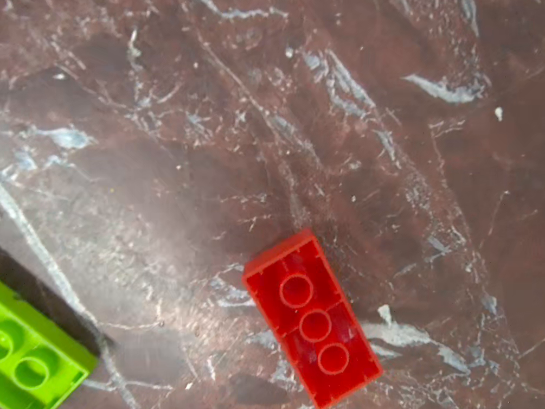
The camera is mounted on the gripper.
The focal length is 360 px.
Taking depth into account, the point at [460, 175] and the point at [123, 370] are 17.3 centimeters apart.
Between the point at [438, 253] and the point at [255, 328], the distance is 9.3 centimeters.
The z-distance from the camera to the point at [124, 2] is 15.1 centimeters.
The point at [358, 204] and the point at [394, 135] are 3.3 centimeters apart.
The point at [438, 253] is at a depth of 16.5 centimeters.
